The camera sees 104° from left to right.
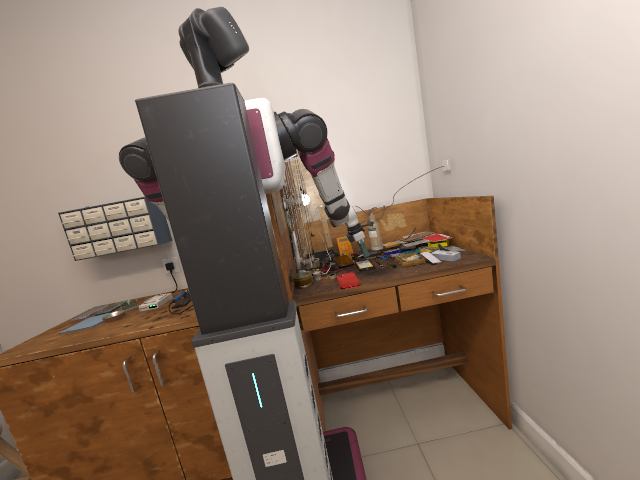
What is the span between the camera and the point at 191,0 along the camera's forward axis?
46.88 inches

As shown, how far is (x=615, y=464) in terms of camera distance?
2.320 feet

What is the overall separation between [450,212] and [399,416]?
3.333ft

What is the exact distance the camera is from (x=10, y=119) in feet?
3.983

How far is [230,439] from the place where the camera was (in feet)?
1.737

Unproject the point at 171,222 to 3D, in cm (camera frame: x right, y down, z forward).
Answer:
(-27.9, -3.3, 47.1)

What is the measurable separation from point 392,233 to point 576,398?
0.907 meters

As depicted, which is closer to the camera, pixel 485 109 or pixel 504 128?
pixel 504 128

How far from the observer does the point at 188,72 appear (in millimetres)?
1234

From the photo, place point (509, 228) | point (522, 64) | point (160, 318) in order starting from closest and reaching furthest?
point (522, 64), point (509, 228), point (160, 318)

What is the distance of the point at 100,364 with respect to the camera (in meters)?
0.911

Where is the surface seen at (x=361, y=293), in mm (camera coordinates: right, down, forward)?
(155, 199, 936)

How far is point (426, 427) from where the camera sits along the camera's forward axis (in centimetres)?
114.4

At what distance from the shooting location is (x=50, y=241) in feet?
4.289

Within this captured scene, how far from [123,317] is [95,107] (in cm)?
102.6

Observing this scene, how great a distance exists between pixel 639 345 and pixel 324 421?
1169 mm

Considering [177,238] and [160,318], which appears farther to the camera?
[160,318]

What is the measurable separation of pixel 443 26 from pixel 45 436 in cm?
224.6

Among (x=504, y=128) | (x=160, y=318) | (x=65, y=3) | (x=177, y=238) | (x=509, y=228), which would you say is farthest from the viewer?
(x=65, y=3)

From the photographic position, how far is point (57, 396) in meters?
0.918

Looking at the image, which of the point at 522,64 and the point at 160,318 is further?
the point at 160,318

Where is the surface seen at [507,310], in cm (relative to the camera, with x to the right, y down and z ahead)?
(75.2, 28.3, 100.7)

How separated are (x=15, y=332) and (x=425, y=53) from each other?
2.584 metres
